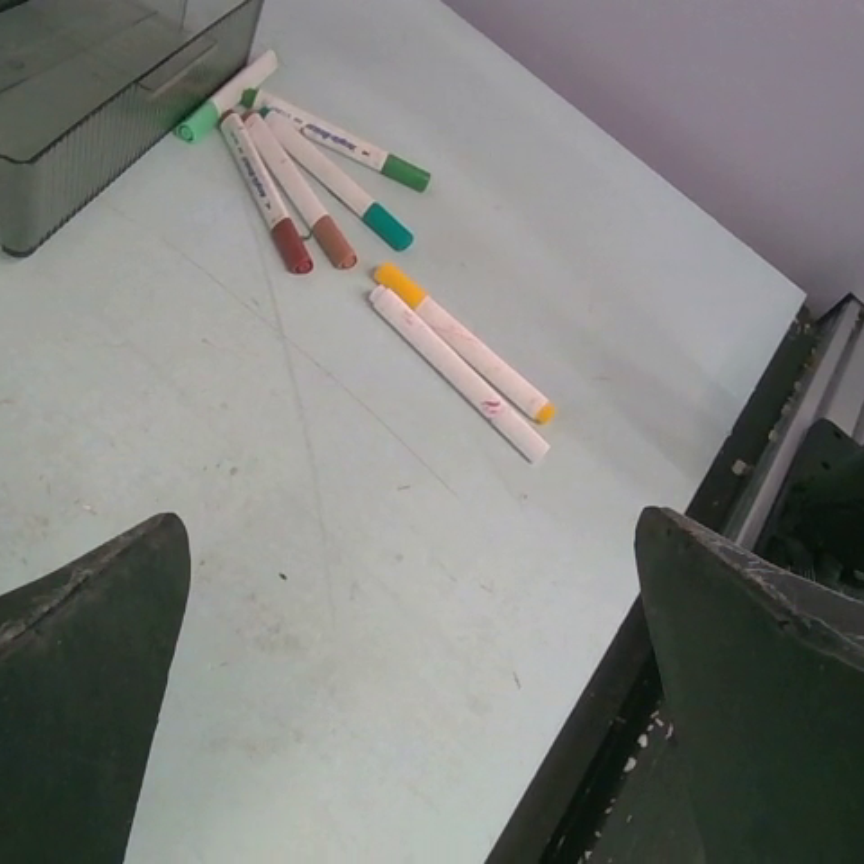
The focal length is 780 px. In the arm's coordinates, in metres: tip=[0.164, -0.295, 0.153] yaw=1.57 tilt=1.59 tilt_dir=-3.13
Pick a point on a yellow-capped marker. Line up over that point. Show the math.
Yellow-capped marker: at (495, 369)
Spot straight below the gripper: (234, 757)
Error right in the picture ≈ 0.104 m
Error up in the picture ≈ 0.208 m
Picture right, in the arm's axes = (cos(yaw), sin(yaw)) = (cos(1.57), sin(1.57)) = (0.001, 1.000)
Picture up, in the arm's axes = (-sin(yaw), cos(yaw)) = (-1.000, 0.001)
Move = error right × picture right + error up × picture up = 0.104 × (0.001, 1.000) + 0.208 × (-1.000, 0.001) = (-0.208, 0.104) m
Target = tip + move = (0.164, -0.295) + (-0.208, 0.104) = (-0.044, -0.191) m
Length of the move = √((-0.208)² + 0.104²) = 0.233 m
Lined up to begin with (within 0.02 m)? 0.233 ≥ 0.02, so no
